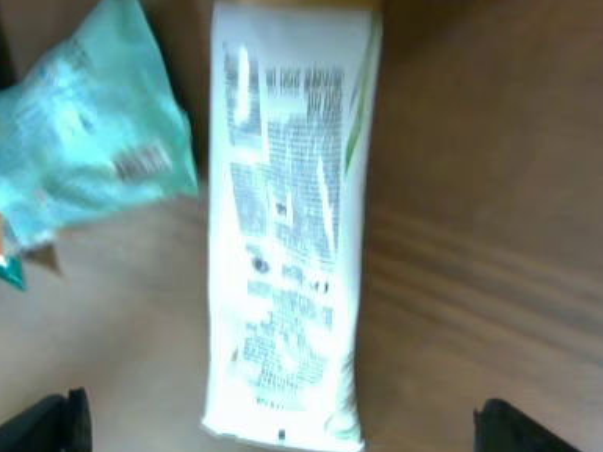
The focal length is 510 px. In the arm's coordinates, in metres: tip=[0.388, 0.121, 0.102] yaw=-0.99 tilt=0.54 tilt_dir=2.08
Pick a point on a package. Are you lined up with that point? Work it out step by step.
Package: at (295, 44)
Going straight down, the gripper lands at: (425, 242)
Offset right in the image ≈ -0.029 m
Offset up in the image ≈ 0.066 m
Image right, in the arm's axes = (cos(yaw), sin(yaw)) = (cos(-0.99), sin(-0.99)) = (0.549, -0.836)
Image up, in the arm's axes = (-sin(yaw), cos(yaw)) = (0.836, 0.549)
Move = offset right * image right + offset up * image up = -0.029 * (0.549, -0.836) + 0.066 * (0.836, 0.549) = (0.039, 0.060) m
Target = tip + move = (0.388, 0.121) + (0.039, 0.060) = (0.427, 0.181) m
Distance to move = sqrt(0.039^2 + 0.060^2) = 0.072 m
Lined up (within 0.02 m)? 0.072 >= 0.02, so no
